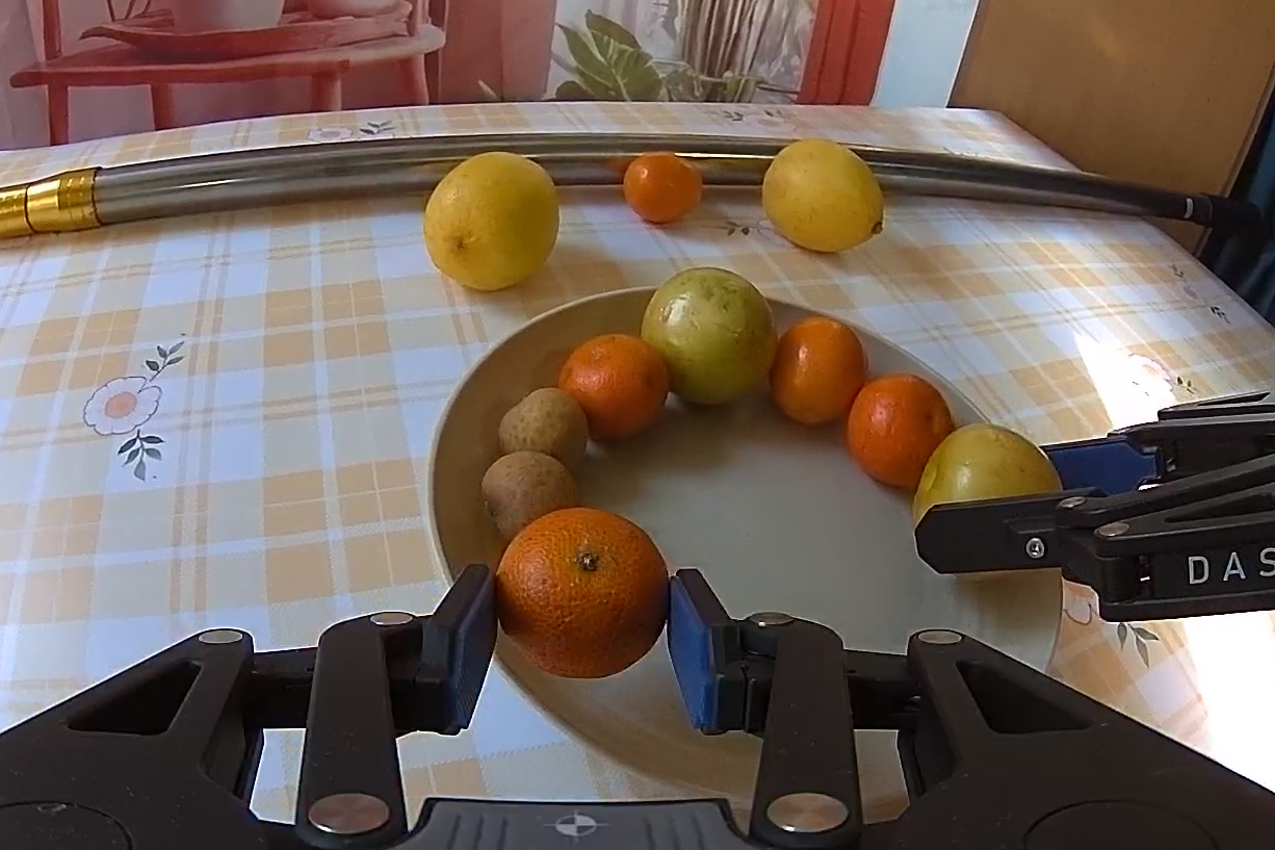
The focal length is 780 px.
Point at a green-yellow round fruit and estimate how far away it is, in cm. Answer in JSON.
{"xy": [490, 214], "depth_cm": 29.1}
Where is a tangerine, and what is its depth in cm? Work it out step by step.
Pixel: (582, 576)
Edges: (581, 507), (581, 677)
Size in pixels = 677 - 507 = 170 px
Actual size: about 3.4 cm
Distance = focal length * actual size / size in pixels = 780 * 3.4 / 170 = 15.6 cm
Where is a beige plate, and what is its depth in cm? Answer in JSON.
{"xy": [745, 496], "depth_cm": 24.8}
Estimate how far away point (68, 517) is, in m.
0.212
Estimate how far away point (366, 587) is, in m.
0.213
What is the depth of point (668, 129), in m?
0.480
